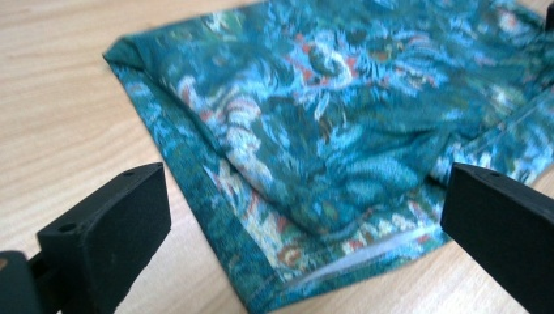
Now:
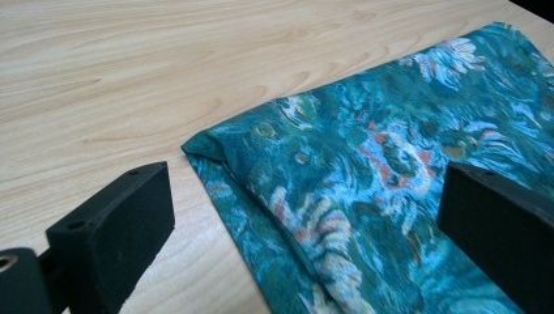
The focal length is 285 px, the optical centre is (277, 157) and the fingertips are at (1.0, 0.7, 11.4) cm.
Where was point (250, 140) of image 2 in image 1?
[163, 40]
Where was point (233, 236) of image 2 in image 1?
[146, 125]
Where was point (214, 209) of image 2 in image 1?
[133, 107]
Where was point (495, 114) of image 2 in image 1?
[430, 28]
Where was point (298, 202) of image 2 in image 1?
[209, 91]
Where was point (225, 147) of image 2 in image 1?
[139, 48]
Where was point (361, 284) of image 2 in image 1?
[258, 150]
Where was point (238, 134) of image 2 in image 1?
[152, 36]
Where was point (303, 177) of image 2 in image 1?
[219, 75]
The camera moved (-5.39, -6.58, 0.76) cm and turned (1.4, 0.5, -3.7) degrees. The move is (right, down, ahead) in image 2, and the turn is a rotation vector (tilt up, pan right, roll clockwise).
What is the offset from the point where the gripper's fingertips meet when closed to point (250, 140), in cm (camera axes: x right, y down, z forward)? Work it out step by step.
Match in image 1: (163, 40)
Lens distortion: small
Corrected for the turn = (163, 40) rotated by (-1.4, -0.5, 3.7) degrees = (169, 41)
Disparity in y = 41 − 140 = -99 px
Pixels from centre = 41 − 157 = -116 px
Depth = (focal length × move down − pixels from centre × move ahead) / disparity = (285 × (-6.58) − (-116) × 0.76) / (-99) = (-1875.3 − (-88.16)) / (-99) = -1787.14 / (-99) = 18.1 cm
Right of the camera = (x − centre x) × depth / focal length = (250 − 277) × 18.1 / 285 = -1.7 cm
Down from the camera = (y − centre y) × depth / focal length = (140 − 157) × 18.1 / 285 = -1.1 cm
From the fingertips = (right, down, depth) − fingertips = (-1.7, -1.1, 18.1) − (1.0, 0.7, 11.4) = (-2.7, -1.8, 6.7) cm
Between the fingers? no
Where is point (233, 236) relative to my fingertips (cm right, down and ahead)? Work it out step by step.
Match in image 1: (146, 125)
Lens distortion: small
Corrected for the turn = (146, 125) rotated by (-1.4, -0.5, 3.7) degrees = (145, 123)
Disparity in y = 123 − 236 = -113 px
Pixels from centre = 123 − 157 = -34 px
Depth = (focal length × move down − pixels from centre × move ahead) / disparity = (285 × (-6.58) − (-34) × 0.76) / (-113) = (-1875.3 − (-25.84)) / (-113) = -1849.46 / (-113) = 16.4 cm
Right of the camera = (x − centre x) × depth / focal length = (233 − 277) × 16.4 / 285 = -2.5 cm
Down from the camera = (y − centre y) × depth / focal length = (236 − 157) × 16.4 / 285 = 4.5 cm
From the fingertips = (right, down, depth) − fingertips = (-2.5, 4.5, 16.4) − (1.0, 0.7, 11.4) = (-3.5, 3.8, 5.0) cm
Between the fingers? no
